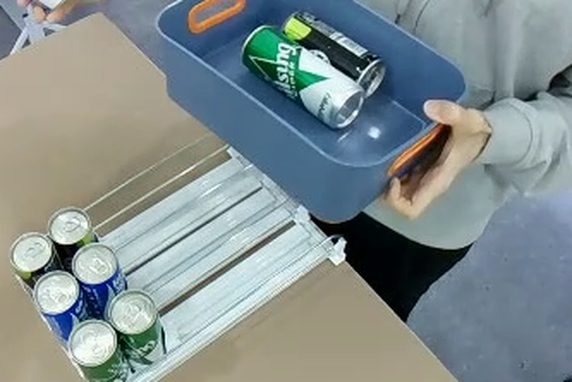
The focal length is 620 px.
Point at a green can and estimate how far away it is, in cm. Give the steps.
Pixel: (303, 76)
Opposite edges: (287, 97), (320, 53)
Span in pixels = √((320 − 287)² + (97 − 53)²) = 55 px
True span ≈ 5.7 cm
Distance from the camera = focal length × true span / span in pixels = 620 × 5.7 / 55 = 64.3 cm
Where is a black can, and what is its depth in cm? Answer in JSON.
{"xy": [335, 49], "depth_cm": 61.3}
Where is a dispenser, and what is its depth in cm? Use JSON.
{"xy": [220, 224], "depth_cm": 86.1}
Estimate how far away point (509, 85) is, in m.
0.61
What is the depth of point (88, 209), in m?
0.86
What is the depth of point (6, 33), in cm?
223.7
